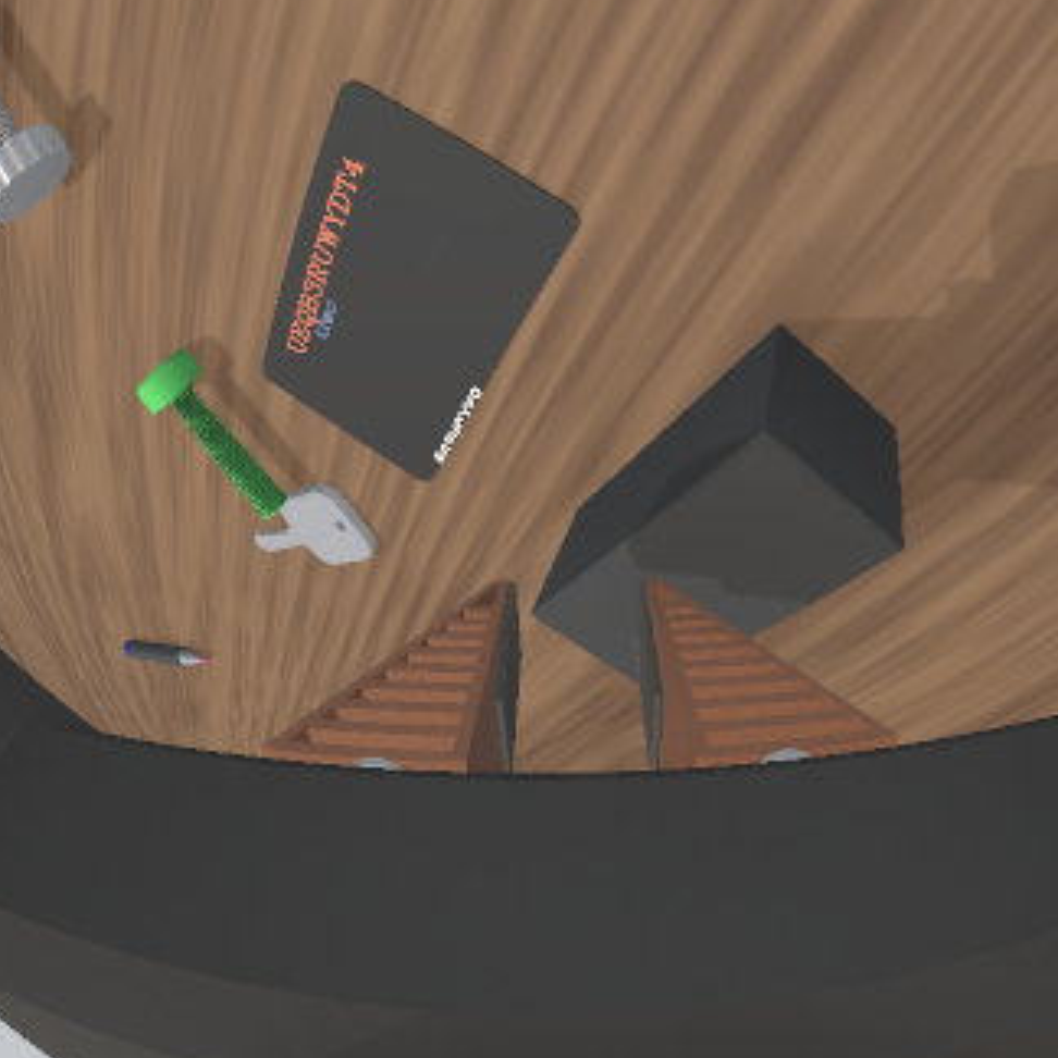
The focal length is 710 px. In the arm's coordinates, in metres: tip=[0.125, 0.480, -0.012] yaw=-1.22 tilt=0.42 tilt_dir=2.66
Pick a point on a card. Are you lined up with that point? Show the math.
Card: pixel (406, 279)
Where the gripper would land: (649, 432)
Gap right in the picture: about -0.052 m
Gap up in the picture: about 0.029 m
Picture right, in the arm's axes = (cos(yaw), sin(yaw)) = (cos(-1.22), sin(-1.22)) = (0.344, -0.939)
Picture up, in the arm's axes = (-sin(yaw), cos(yaw)) = (0.939, 0.344)
Move = gap right * picture right + gap up * picture up = -0.052 * (0.344, -0.939) + 0.029 * (0.939, 0.344) = (0.009, 0.059) m
Target = tip + move = (0.125, 0.480) + (0.009, 0.059) = (0.134, 0.539) m
Length of the move = sqrt(0.009^2 + 0.059^2) = 0.060 m
Lined up (within 0.02 m)? 0.060 >= 0.02, so no
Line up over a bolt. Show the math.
Bolt: pixel (236, 462)
Where the gripper would land: (649, 432)
Gap right in the picture: about -0.113 m
Gap up in the picture: about -0.027 m
Picture right, in the arm's axes = (cos(yaw), sin(yaw)) = (cos(-1.22), sin(-1.22)) = (0.344, -0.939)
Picture up, in the arm's axes = (-sin(yaw), cos(yaw)) = (0.939, 0.344)
Move = gap right * picture right + gap up * picture up = -0.113 * (0.344, -0.939) + (-0.027) * (0.939, 0.344) = (-0.064, 0.097) m
Target = tip + move = (0.125, 0.480) + (-0.064, 0.097) = (0.061, 0.577) m
Length of the move = sqrt((-0.064)^2 + 0.097^2) = 0.116 m
Lined up to begin with (within 0.02 m)? 0.116 >= 0.02, so no
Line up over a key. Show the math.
Key: pixel (321, 527)
Where the gripper would land: (649, 432)
Gap right in the picture: about -0.095 m
Gap up in the picture: about -0.054 m
Picture right, in the arm's axes = (cos(yaw), sin(yaw)) = (cos(-1.22), sin(-1.22)) = (0.344, -0.939)
Picture up, in the arm's axes = (-sin(yaw), cos(yaw)) = (0.939, 0.344)
Move = gap right * picture right + gap up * picture up = -0.095 * (0.344, -0.939) + (-0.054) * (0.939, 0.344) = (-0.083, 0.071) m
Target = tip + move = (0.125, 0.480) + (-0.083, 0.071) = (0.042, 0.551) m
Length of the move = sqrt((-0.083)^2 + 0.071^2) = 0.109 m
Lined up to begin with (within 0.02 m)? 0.109 >= 0.02, so no
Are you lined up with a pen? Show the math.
Pen: pixel (161, 654)
Where the gripper would land: (649, 432)
Gap right in the picture: about -0.248 m
Gap up in the picture: about -0.196 m
Picture right, in the arm's axes = (cos(yaw), sin(yaw)) = (cos(-1.22), sin(-1.22)) = (0.344, -0.939)
Picture up, in the arm's axes = (-sin(yaw), cos(yaw)) = (0.939, 0.344)
Move = gap right * picture right + gap up * picture up = -0.248 * (0.344, -0.939) + (-0.196) * (0.939, 0.344) = (-0.269, 0.165) m
Target = tip + move = (0.125, 0.480) + (-0.269, 0.165) = (-0.144, 0.645) m
Length of the move = sqrt((-0.269)^2 + 0.165^2) = 0.316 m
Lined up (within 0.02 m)? 0.316 >= 0.02, so no
